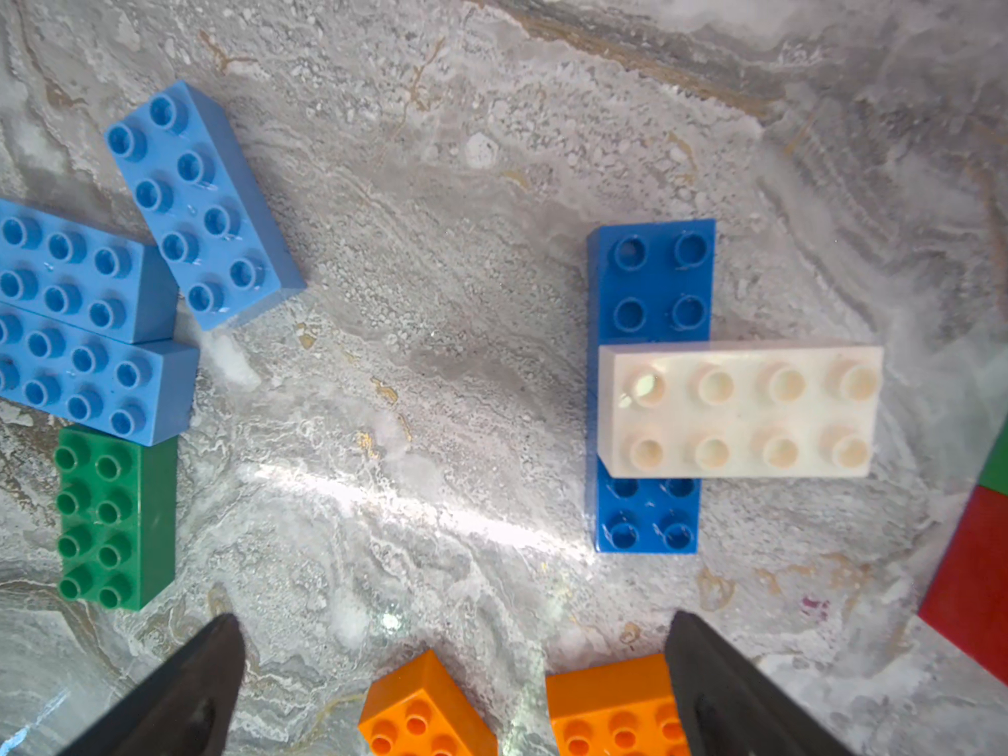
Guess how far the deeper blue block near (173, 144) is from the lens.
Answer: It's roughly 13.7 centimetres from the lens.
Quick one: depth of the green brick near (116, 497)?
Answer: Maybe 15.9 centimetres.
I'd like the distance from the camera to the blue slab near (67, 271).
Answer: It's roughly 14.8 centimetres from the lens.
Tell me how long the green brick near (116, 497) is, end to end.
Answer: It's 6.2 centimetres long.
